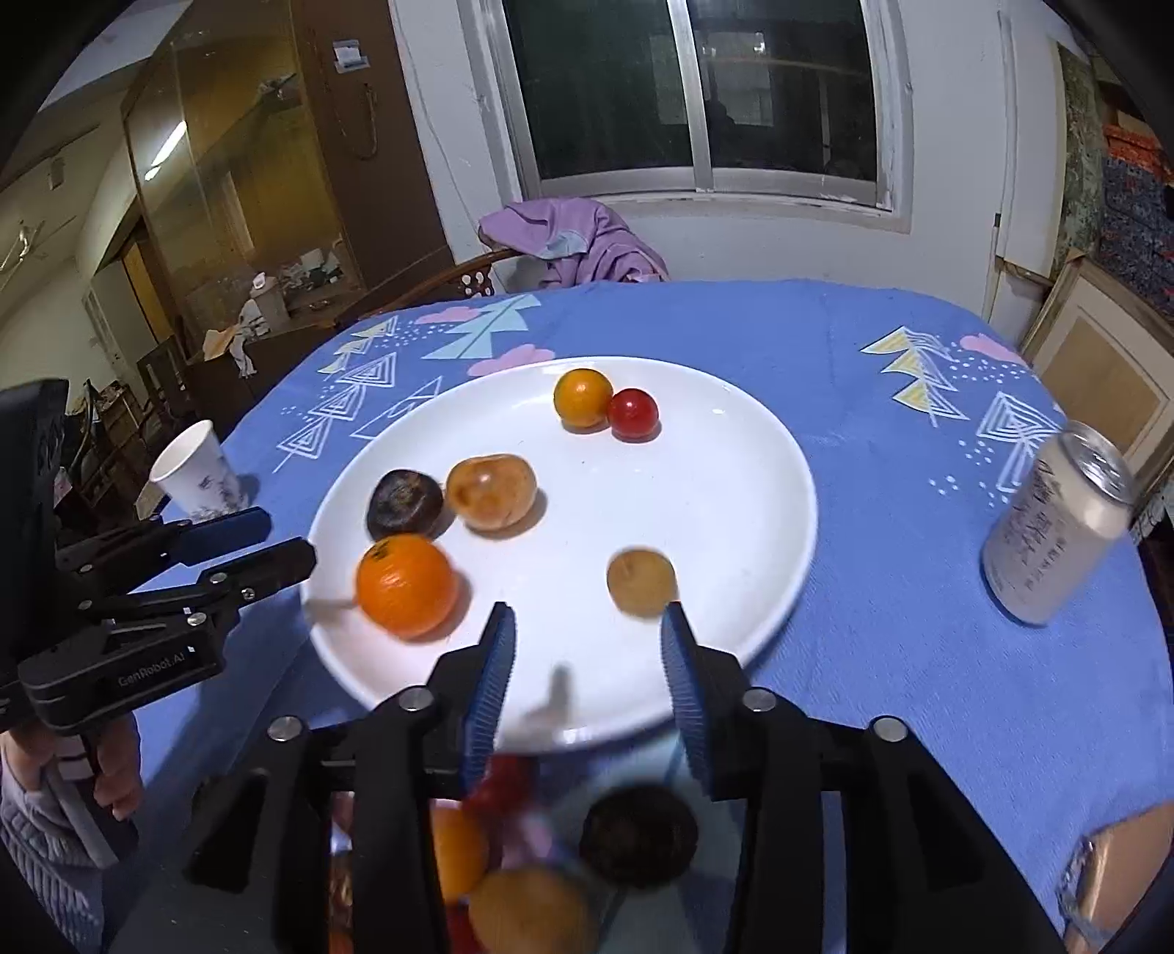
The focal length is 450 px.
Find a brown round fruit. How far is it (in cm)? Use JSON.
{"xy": [641, 582], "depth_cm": 17.2}
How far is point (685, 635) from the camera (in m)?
0.102
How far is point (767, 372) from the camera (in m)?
0.315
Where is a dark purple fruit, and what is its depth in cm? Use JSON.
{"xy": [404, 503], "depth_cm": 22.4}
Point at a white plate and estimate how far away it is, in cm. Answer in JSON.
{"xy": [733, 470], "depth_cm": 23.7}
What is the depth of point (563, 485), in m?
0.256
